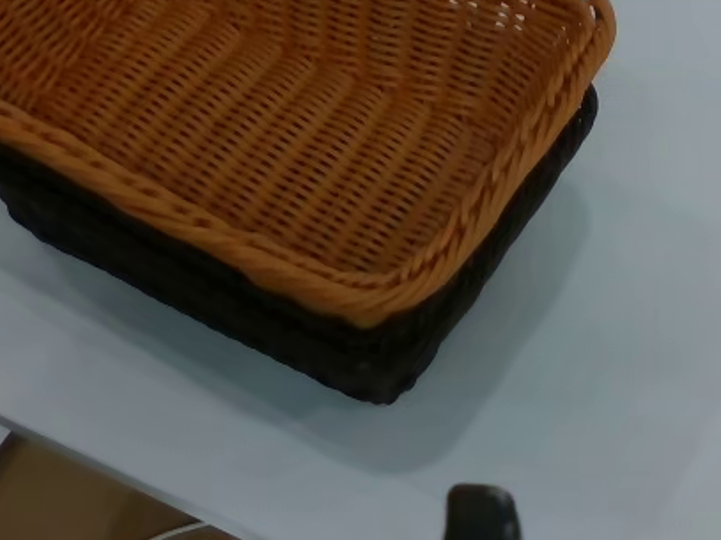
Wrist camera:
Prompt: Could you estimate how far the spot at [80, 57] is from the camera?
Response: The depth is 0.599 meters.

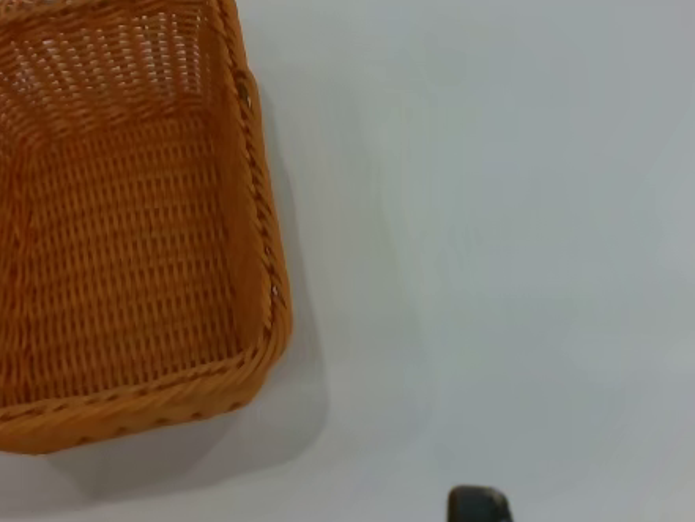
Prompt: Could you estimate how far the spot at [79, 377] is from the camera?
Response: The depth is 0.546 meters.

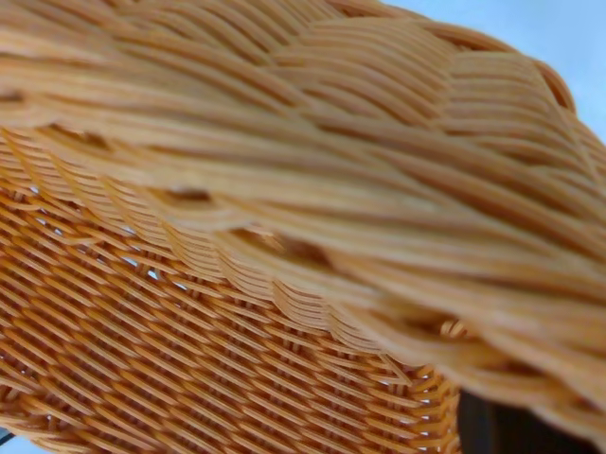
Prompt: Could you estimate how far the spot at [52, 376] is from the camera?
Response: The depth is 0.221 meters.

